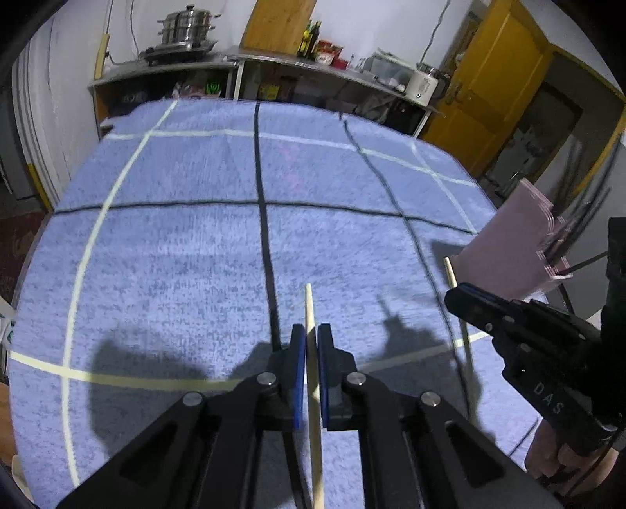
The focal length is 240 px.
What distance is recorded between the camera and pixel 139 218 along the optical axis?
17.2 cm

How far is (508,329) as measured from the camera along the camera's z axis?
0.313ft

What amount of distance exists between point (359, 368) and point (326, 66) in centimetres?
133.2

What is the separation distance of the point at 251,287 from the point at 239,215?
0.237 feet

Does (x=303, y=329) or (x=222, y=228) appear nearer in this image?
(x=303, y=329)

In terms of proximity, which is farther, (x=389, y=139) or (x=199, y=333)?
(x=389, y=139)

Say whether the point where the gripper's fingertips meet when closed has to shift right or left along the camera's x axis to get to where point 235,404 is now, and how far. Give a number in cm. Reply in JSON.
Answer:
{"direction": "left", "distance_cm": 2.3}

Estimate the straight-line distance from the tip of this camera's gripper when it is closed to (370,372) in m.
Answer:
0.067

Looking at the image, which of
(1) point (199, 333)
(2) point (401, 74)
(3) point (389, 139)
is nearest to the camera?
(1) point (199, 333)

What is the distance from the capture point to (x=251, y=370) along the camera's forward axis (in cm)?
14.0

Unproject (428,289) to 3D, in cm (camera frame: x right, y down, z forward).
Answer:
(11.8, 2.1, 21.9)

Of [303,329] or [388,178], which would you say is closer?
[303,329]

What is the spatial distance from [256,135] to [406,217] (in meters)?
0.228

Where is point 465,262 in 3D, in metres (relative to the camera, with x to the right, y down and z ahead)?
(0.176, -0.007, 0.233)

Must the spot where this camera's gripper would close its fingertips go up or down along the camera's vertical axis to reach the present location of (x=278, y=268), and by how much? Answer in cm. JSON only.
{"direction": "up", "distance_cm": 3.6}

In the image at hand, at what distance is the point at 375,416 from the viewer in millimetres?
59

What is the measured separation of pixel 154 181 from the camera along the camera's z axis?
0.200 meters

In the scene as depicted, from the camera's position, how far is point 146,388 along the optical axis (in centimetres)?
11.1

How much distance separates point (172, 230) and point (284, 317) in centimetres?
11.7

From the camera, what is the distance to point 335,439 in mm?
127

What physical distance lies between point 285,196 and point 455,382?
0.242 meters

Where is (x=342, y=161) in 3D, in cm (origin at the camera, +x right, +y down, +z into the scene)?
(4.5, -14.9, 30.7)

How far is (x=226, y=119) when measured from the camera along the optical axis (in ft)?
0.997

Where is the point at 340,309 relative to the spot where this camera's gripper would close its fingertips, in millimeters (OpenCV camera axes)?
(24, -4, 52)

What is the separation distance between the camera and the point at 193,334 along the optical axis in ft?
0.462

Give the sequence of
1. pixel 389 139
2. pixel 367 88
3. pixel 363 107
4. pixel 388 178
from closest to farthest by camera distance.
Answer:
1. pixel 388 178
2. pixel 389 139
3. pixel 367 88
4. pixel 363 107

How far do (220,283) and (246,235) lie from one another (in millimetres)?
50
